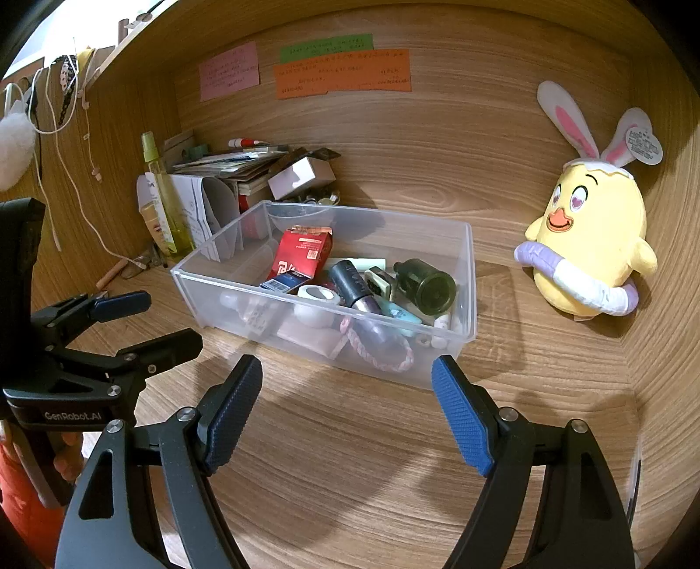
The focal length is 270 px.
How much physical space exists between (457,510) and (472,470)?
3.2 centimetres

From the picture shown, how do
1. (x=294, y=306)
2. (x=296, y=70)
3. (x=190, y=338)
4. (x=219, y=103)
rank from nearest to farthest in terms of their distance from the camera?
(x=190, y=338)
(x=294, y=306)
(x=296, y=70)
(x=219, y=103)

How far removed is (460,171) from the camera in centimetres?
31.9

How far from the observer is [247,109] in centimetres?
36.7

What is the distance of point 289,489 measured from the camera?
0.14m

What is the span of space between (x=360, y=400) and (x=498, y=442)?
145 millimetres

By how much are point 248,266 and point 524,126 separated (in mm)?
401

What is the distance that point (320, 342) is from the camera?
202mm

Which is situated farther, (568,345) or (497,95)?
(497,95)

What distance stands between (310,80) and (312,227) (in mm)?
234

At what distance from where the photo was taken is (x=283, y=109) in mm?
351

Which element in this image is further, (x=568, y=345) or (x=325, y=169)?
(x=325, y=169)

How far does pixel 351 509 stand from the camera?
0.434ft

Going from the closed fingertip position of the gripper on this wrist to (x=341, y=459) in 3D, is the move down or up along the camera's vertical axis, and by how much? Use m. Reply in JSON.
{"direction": "down", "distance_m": 0.080}

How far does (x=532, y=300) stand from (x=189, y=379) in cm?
37.9

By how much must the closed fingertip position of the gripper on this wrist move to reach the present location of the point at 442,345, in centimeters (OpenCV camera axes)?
(5.8, -0.4, 2.5)

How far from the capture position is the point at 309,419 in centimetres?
18.7

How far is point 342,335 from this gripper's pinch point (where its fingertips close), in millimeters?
56

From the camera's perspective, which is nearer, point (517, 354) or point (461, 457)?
point (461, 457)

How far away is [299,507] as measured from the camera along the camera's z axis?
0.13 m

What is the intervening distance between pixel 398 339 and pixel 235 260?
0.718 ft

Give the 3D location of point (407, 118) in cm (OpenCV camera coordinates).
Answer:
(8.4, -23.1, 30.2)

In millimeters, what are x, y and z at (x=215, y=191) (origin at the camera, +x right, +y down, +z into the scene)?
(-174, -134, 317)

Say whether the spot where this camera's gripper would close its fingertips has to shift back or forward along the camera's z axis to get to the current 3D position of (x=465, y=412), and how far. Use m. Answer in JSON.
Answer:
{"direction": "back", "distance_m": 0.050}

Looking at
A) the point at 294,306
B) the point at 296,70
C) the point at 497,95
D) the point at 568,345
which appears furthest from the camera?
the point at 296,70

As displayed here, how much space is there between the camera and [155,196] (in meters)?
0.31

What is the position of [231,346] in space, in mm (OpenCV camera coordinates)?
(-113, 55, 248)
